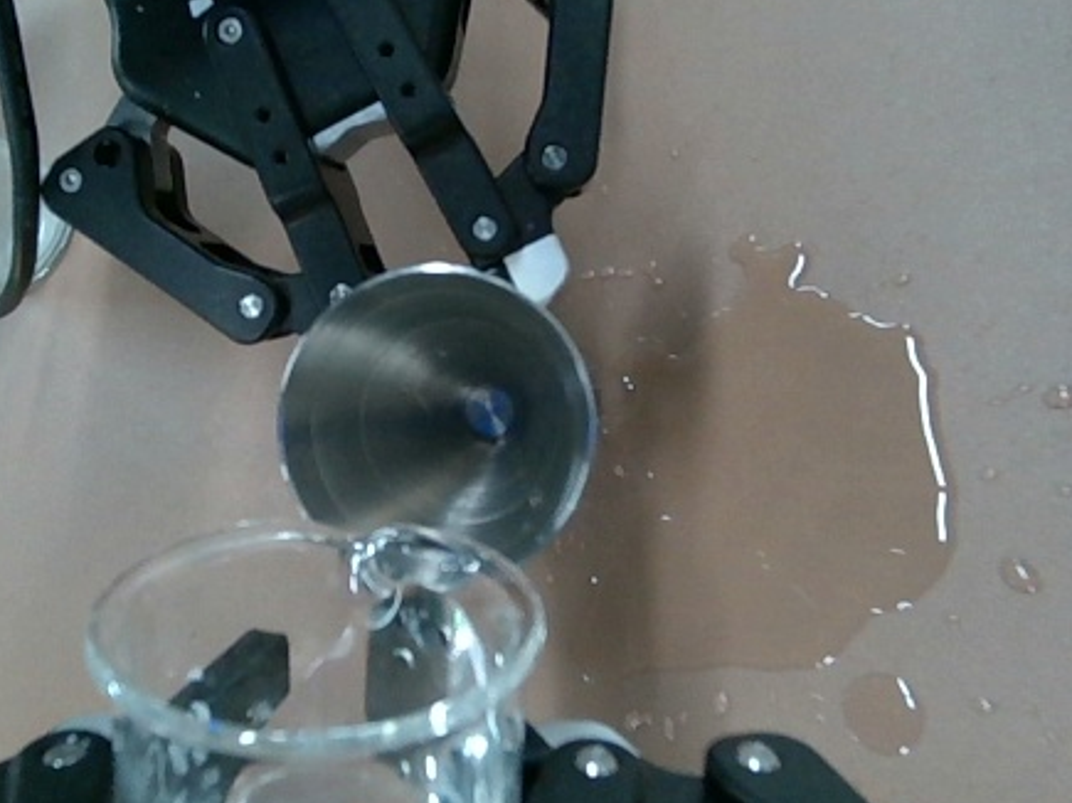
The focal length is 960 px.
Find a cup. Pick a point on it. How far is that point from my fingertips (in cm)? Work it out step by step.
Where the fingertips would meet: at (350, 673), depth ≈ 16.4 cm
Cup: at (316, 685), depth ≈ 14.0 cm
Ahead = object depth - fingertip depth = 14.0 - 16.4 = -2.4 cm
Right of the fingertips ≈ -0.3 cm
Down from the fingertips ≈ -0.7 cm
Total distance = √(ahead² + right² + down²) = √((-2.4)² + (-0.3)² + (-0.7)²) = 2.5 cm
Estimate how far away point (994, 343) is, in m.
0.228
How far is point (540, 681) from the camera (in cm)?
26.8
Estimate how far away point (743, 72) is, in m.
0.292
